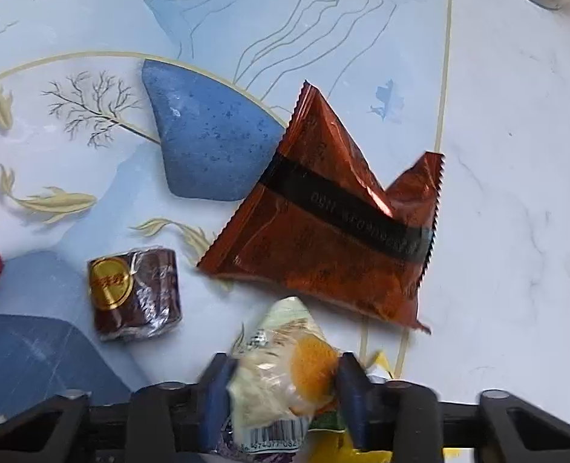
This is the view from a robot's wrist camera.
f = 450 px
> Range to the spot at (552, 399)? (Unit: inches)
9.2in, roughly.
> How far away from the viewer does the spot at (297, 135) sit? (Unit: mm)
Depth: 178mm.
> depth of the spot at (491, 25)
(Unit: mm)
The spot at (491, 25) sits about 358mm away.
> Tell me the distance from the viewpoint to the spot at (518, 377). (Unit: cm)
Looks like 23.0cm.
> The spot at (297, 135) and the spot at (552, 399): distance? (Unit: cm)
They're about 22.3cm apart.
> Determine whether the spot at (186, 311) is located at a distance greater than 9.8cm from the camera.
yep
